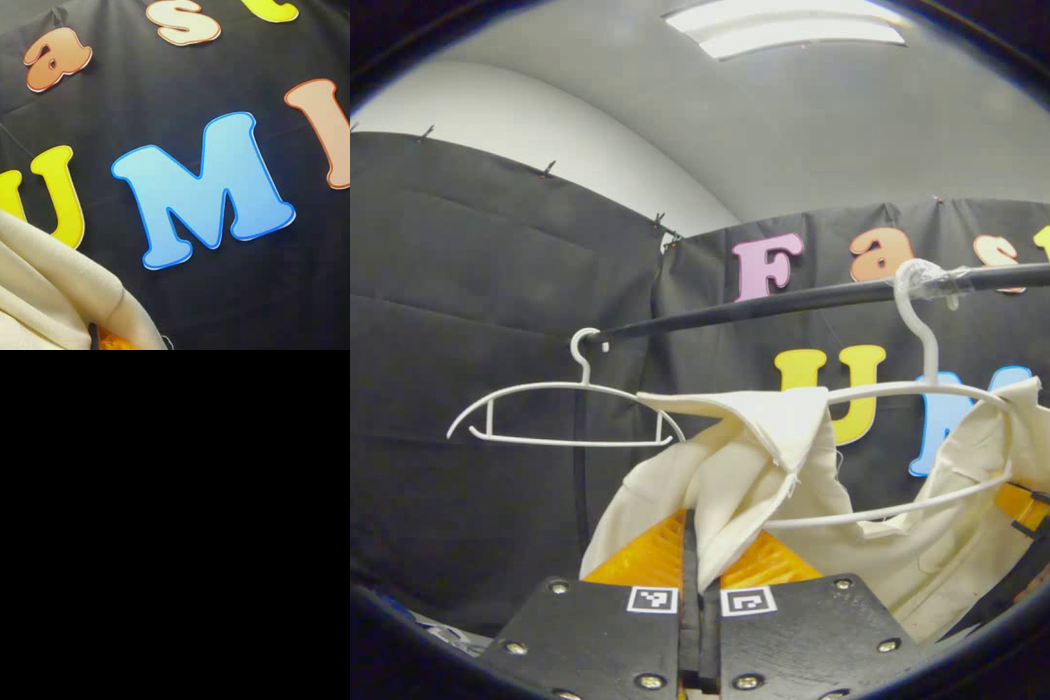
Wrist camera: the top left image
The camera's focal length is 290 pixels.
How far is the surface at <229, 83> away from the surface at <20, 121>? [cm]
58.6 cm
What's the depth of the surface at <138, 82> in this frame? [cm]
71.4 cm
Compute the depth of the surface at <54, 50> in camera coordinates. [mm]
755 mm
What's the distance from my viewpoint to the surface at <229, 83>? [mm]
697 mm
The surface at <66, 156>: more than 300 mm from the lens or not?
yes
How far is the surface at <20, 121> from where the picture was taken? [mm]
719 mm
